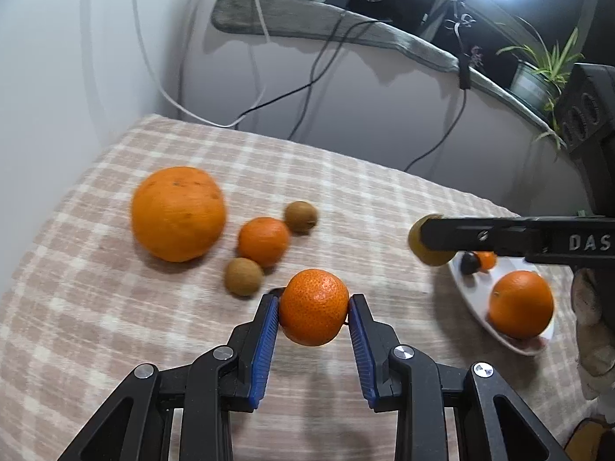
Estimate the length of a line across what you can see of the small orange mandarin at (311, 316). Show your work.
True span ≈ 3.6 cm
Edges: (307, 346), (319, 269)
Span in pixels = √((319 − 307)² + (346 − 269)²) = 78 px
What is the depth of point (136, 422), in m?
0.04
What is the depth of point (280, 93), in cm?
43.3
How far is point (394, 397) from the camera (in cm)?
6.5
